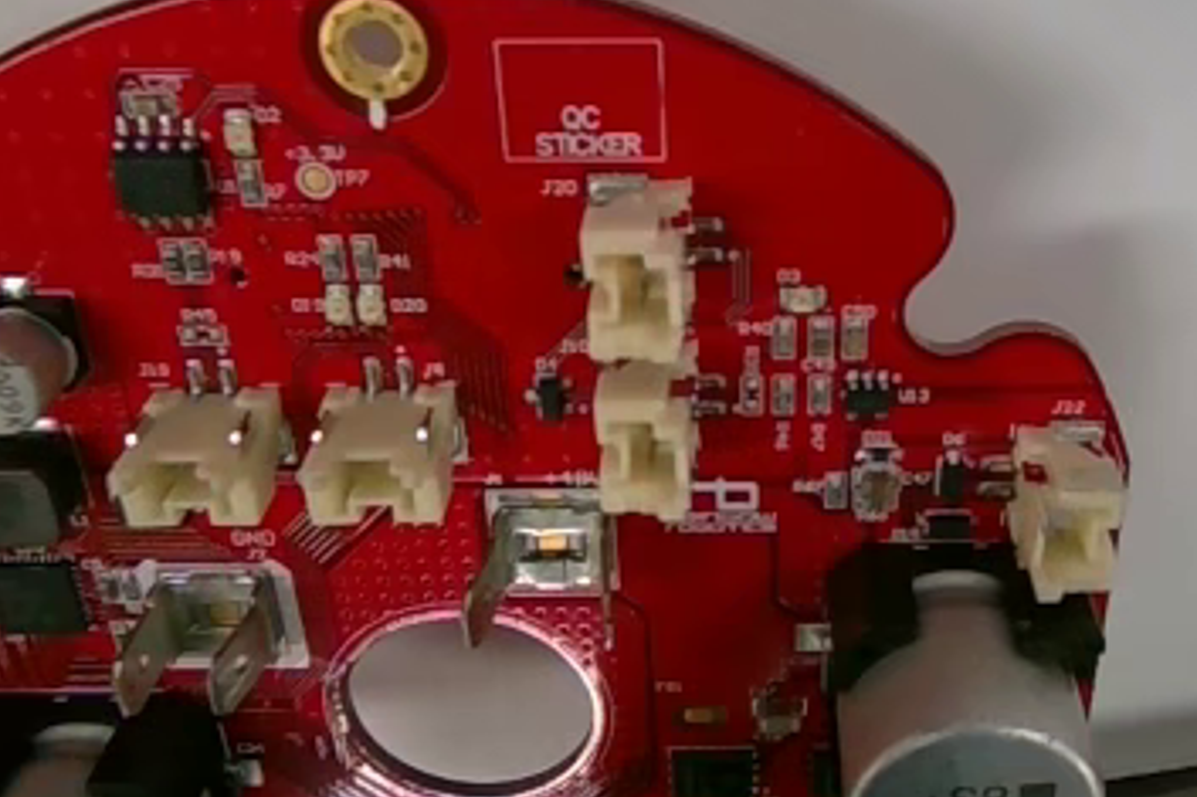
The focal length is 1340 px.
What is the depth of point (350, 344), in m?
0.088
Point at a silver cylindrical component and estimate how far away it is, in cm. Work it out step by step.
Pixel: (951, 764)
Edges: (841, 766), (1082, 711)
Size in pixels = sqrt((1082 - 841)**2 + (766 - 711)**2) = 247 px
Actual size ~ 1.7 cm
Distance = focal length * actual size / size in pixels = 1340 * 1.7 / 247 = 9.2 cm
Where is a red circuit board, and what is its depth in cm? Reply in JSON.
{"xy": [805, 242], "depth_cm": 8.5}
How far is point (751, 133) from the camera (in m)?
0.081
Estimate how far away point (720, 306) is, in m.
0.087
